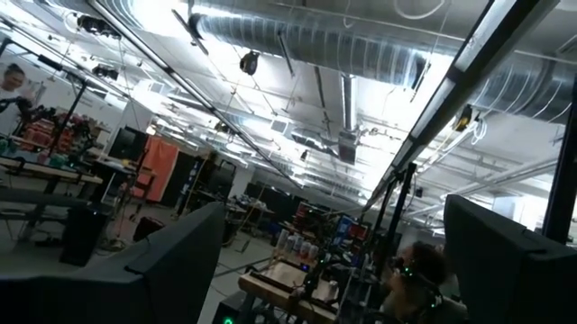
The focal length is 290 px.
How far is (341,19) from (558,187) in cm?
213.9

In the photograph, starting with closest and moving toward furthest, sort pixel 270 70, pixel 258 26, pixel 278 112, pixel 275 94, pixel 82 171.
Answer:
pixel 258 26
pixel 82 171
pixel 270 70
pixel 275 94
pixel 278 112

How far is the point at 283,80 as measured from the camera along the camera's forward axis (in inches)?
173.63

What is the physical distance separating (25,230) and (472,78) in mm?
4317

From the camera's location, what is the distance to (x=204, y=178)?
5.710 metres

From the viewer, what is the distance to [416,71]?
7.688 ft

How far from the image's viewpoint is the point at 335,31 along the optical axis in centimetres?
236.7

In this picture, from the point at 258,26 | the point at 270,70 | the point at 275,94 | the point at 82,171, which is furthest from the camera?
the point at 275,94

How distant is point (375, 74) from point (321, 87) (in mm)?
1733

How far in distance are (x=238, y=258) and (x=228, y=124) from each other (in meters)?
2.582

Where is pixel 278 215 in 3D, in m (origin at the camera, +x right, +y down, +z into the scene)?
(-0.243, 1.025, 5.864)

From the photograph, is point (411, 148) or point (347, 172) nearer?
point (411, 148)

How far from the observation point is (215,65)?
15.480 feet

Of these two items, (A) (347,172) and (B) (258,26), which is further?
(A) (347,172)

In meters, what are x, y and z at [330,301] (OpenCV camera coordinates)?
(0.261, 0.890, 1.892)

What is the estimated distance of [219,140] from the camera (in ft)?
19.934

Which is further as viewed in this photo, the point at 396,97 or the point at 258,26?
the point at 396,97

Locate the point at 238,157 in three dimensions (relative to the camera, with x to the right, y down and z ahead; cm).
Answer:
(-107.7, -15.5, 608.7)

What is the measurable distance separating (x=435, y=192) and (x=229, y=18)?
194.05 inches

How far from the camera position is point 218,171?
5.937 m

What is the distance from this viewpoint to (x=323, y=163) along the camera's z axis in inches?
238.91

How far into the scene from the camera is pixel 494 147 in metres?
3.961

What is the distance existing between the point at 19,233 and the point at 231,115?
371.8cm
